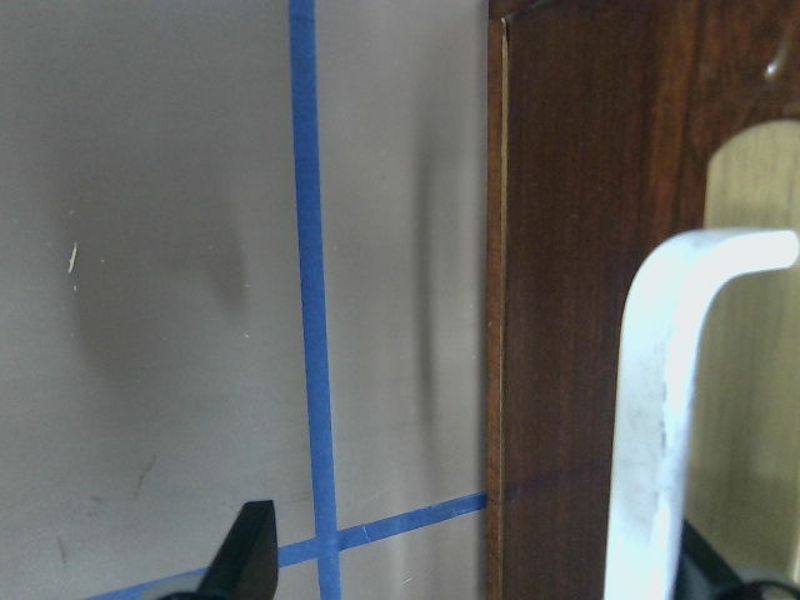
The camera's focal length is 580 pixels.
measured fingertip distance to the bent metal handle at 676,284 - 8.4 centimeters
